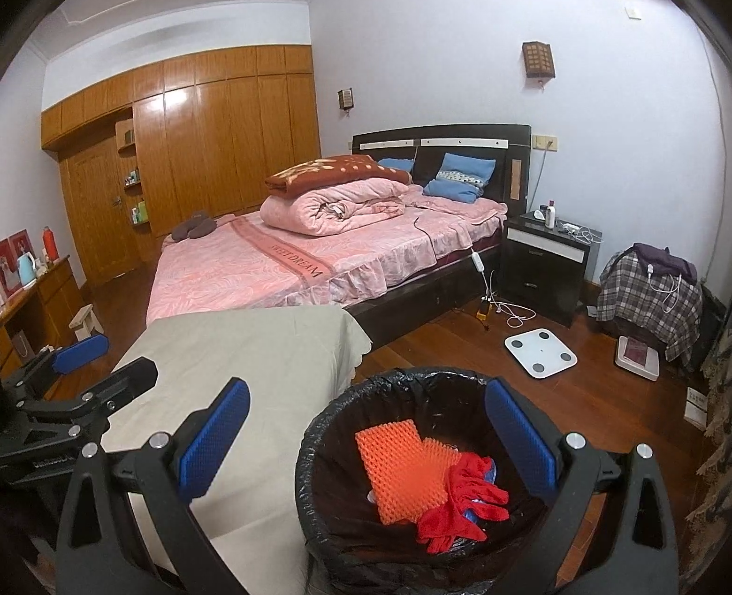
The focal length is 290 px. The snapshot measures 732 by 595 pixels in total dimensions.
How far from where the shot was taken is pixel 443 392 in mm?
413

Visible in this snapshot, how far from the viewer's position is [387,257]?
1171 millimetres

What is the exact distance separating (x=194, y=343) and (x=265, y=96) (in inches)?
133.60

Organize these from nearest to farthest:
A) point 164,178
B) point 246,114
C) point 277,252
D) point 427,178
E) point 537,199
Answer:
point 277,252 < point 537,199 < point 427,178 < point 164,178 < point 246,114

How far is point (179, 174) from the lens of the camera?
8.234 ft

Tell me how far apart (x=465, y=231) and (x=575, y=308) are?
28.02 inches

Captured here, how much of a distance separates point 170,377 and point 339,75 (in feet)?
11.05

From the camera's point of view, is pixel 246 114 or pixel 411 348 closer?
pixel 411 348

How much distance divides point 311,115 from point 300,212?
107.88 inches

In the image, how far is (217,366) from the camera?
50.1 cm

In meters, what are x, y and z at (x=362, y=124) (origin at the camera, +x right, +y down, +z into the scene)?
(-0.034, -1.767, 2.560)

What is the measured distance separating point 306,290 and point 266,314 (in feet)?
1.16

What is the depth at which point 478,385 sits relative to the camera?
1.275 feet

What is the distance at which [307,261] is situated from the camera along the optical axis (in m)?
1.11

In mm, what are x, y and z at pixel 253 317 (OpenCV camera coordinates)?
(-270, 47, 650)

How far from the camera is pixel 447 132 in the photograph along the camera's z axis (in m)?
1.80

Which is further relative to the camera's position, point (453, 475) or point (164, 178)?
point (164, 178)

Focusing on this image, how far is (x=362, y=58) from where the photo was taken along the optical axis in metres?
2.15

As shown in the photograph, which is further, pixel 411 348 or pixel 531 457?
pixel 411 348

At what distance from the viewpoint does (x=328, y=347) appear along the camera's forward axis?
0.54 metres

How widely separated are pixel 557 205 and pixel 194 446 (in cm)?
187.6

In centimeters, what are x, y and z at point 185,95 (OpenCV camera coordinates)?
(-201.6, -227.1, 212.3)

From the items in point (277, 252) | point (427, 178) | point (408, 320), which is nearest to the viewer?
point (277, 252)
